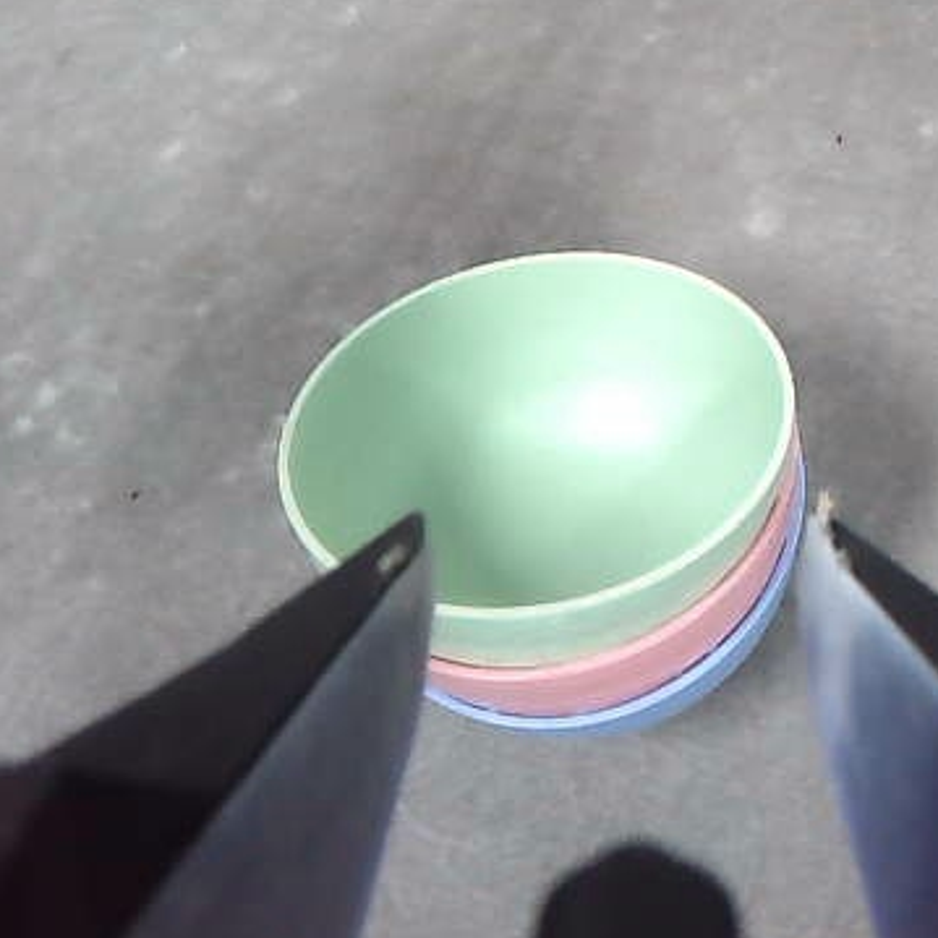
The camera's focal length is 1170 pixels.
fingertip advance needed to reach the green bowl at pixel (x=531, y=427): 10.4 in.
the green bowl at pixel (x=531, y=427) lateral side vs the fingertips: Left.
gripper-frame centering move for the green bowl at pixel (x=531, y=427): 1.2 in to the left / 4.7 in down.
